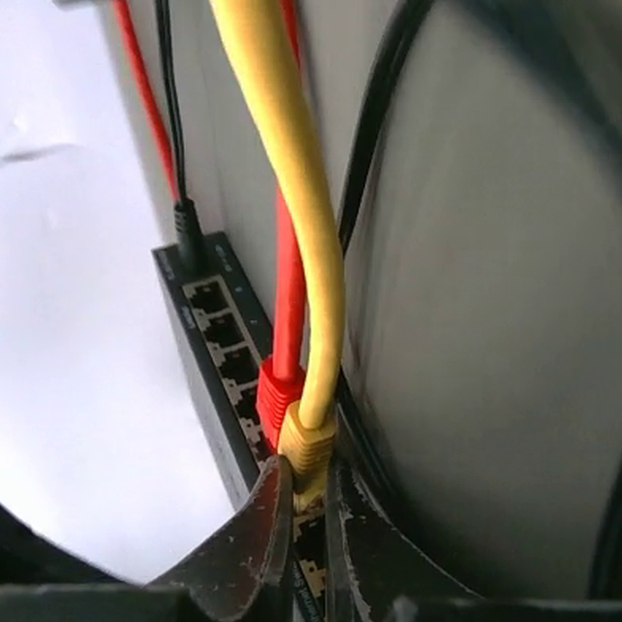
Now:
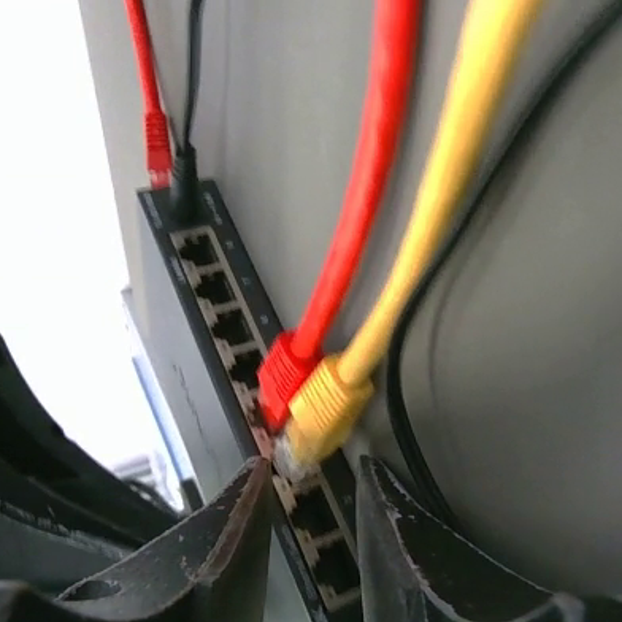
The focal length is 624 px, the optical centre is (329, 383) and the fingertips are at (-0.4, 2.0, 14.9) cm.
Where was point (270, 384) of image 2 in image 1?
[265, 414]
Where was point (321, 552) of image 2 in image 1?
[325, 581]
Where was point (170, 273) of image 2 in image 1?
[182, 321]
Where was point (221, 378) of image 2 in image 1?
[230, 416]
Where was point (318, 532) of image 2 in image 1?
[321, 562]
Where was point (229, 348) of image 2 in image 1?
[236, 386]
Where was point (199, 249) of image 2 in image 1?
[210, 297]
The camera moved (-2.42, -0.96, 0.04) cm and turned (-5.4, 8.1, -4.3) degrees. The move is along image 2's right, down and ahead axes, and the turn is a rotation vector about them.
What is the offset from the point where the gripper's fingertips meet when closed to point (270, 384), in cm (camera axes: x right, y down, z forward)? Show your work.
Match in image 1: (265, 414)
Lens distortion: small
With the camera's turn undone = (265, 414) rotated by (5.4, -8.1, 4.3) degrees = (174, 347)
Parallax in x = 174 - 270 = -96 px
Pixels from centre = 174 - 329 = -155 px
Depth = (focal length · move right - pixels from centre · move ahead) / parallax = (624 · (-2.42) - (-155) · 0.04) / (-96) = (-1510.08 - (-6.2)) / (-96) = -1503.88 / (-96) = 15.7 cm
Right of the camera = (x - centre x) · depth / focal length = (270 - 329) · 15.7 / 624 = -1.5 cm
Down from the camera = (y - centre y) · depth / focal length = (384 - 383) · 15.7 / 624 = 0.0 cm
From the fingertips = (right, down, depth) - fingertips = (-1.5, 0.0, 15.7) - (-0.4, 2.0, 14.9) = (-1.1, -2.0, 0.8) cm
Between the fingers? no
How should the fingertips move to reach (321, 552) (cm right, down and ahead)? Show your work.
Match in image 1: (325, 581)
Lens distortion: small
With the camera's turn undone = (325, 581) rotated by (5.4, -8.1, 4.3) degrees = (225, 516)
Parallax in x = 225 - 321 = -96 px
Pixels from centre = 225 - 329 = -104 px
Depth = (focal length · move right - pixels from centre · move ahead) / parallax = (624 · (-2.42) - (-104) · 0.04) / (-96) = (-1510.08 - (-4.16)) / (-96) = -1505.92 / (-96) = 15.7 cm
Right of the camera = (x - centre x) · depth / focal length = (321 - 329) · 15.7 / 624 = -0.2 cm
Down from the camera = (y - centre y) · depth / focal length = (552 - 383) · 15.7 / 624 = 4.3 cm
From the fingertips = (right, down, depth) - fingertips = (-0.2, 4.3, 15.7) - (-0.4, 2.0, 14.9) = (0.2, 2.3, 0.8) cm
Between the fingers? no
